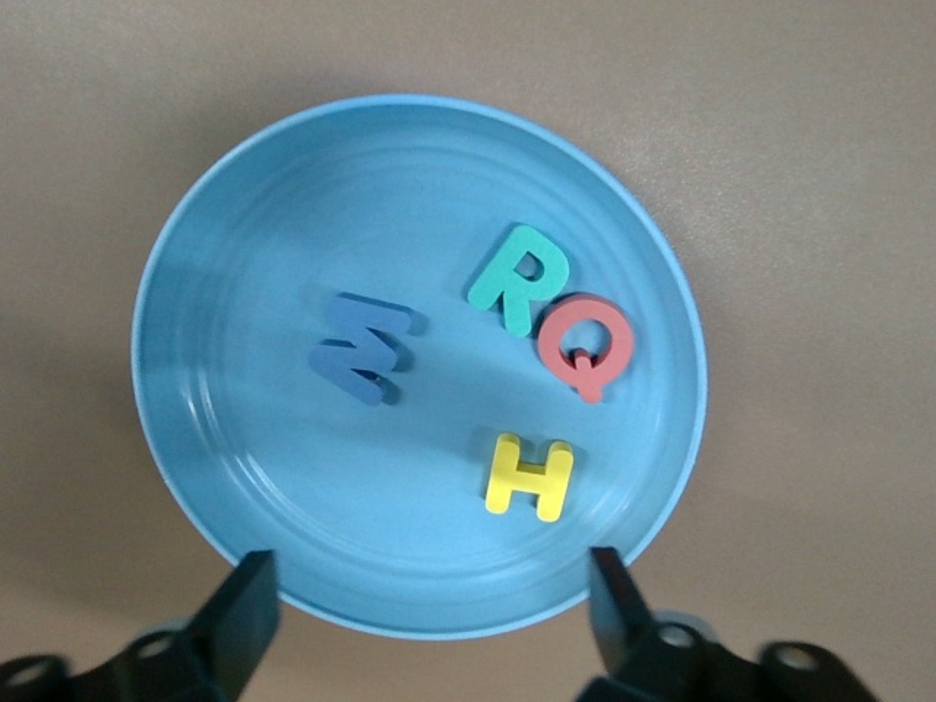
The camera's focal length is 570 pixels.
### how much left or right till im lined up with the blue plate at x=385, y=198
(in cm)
left 1.8 centimetres

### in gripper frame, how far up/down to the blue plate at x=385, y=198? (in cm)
up 10.9 centimetres

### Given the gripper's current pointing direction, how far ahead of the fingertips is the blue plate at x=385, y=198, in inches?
1.7 inches

